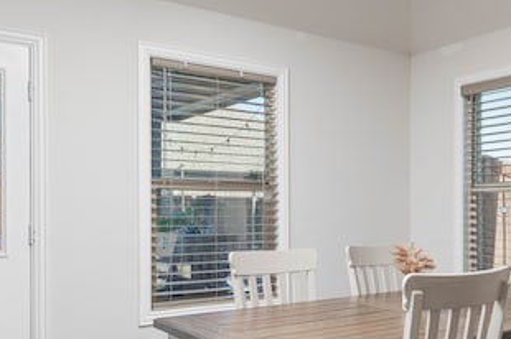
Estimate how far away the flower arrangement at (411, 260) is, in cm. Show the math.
Edge pixels: (393, 259), (434, 260)
True span ~ 19.2 cm
Apparent span = sqrt((434 - 393)**2 + (260 - 259)**2) = 41 px
Focal length ~ 590 px
Depth = focal length * true span / apparent span = 590 * 19.2 / 41 = 276.3 cm
